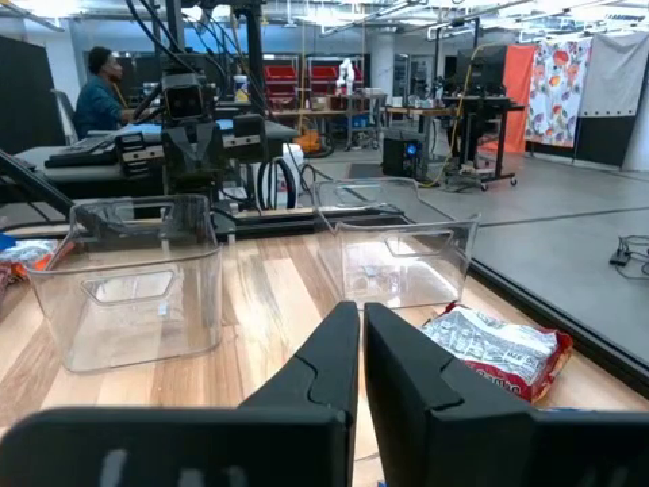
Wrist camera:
- Compared to pixel 560,286, how much farther from the lens is pixel 376,46 in mm? Tell me briefly.
- About 2633 millimeters further away.
- Is it the case that pixel 419,384 is closer to the camera than pixel 245,349? Answer yes or no.
- Yes
- Would pixel 630,303 be farther from the viewpoint than pixel 281,153? Answer yes or no.
- Yes
- camera to pixel 296,286 distance pls
[mm] Tell me briefly.
- About 588 millimeters from the camera.
- In three-dimensional space, how far apart are pixel 296,286 and pixel 560,286 in mm? Answer in a sentence.
- It comes to 2493 millimeters.
- how far away is pixel 419,384 from pixel 245,349
[mm] Tell me briefly.
- approx 399 millimeters
- How far is pixel 376,46 from pixel 630,303 in mm? Tell me briefly.
- Around 4049 millimeters, point to point.
